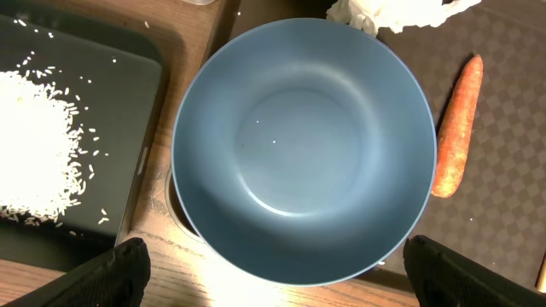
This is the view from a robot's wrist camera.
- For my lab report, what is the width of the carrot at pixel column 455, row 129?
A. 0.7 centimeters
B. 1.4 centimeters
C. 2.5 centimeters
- C
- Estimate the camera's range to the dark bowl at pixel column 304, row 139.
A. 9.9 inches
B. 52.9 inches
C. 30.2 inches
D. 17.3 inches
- A
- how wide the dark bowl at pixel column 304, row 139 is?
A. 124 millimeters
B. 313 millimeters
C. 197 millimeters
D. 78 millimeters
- C
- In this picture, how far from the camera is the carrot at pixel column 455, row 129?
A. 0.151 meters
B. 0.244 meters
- B
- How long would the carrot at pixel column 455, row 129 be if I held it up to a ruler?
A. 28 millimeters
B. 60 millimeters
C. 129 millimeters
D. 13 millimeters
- C
